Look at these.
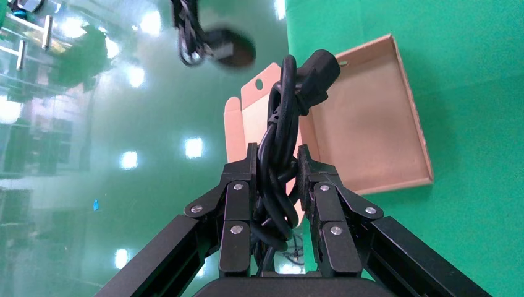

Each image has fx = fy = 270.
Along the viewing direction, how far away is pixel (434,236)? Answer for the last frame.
Roughly 0.397 meters.
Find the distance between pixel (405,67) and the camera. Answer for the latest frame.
Roughly 0.444 meters.
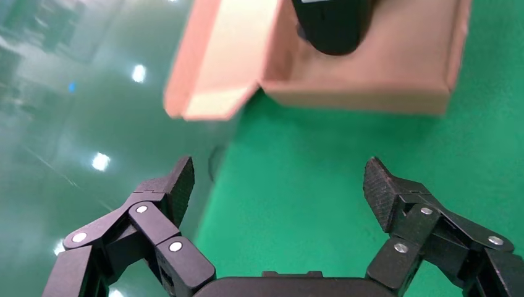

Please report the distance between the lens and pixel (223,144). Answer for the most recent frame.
Roughly 0.364 meters.
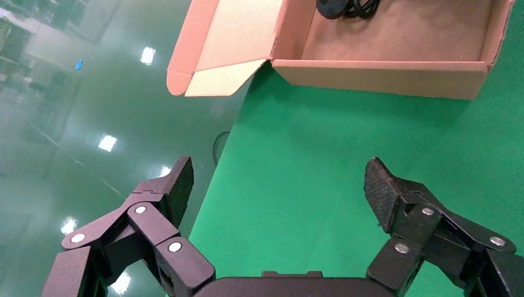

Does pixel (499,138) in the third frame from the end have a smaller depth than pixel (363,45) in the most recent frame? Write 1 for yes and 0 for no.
0
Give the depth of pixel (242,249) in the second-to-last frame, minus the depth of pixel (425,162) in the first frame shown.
-0.095 meters.
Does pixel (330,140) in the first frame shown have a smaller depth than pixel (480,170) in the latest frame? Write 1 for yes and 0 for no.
0
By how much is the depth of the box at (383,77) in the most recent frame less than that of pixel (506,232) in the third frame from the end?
0.122 meters.
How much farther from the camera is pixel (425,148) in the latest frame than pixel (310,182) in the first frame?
0.109 meters.
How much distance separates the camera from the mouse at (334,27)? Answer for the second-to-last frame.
Roughly 0.278 meters.
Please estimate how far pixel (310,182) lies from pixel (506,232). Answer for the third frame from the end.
Roughly 0.390 meters.
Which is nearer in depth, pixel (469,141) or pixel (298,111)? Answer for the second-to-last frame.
Pixel (469,141).
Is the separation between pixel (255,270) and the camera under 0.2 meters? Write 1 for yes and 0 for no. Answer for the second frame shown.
0
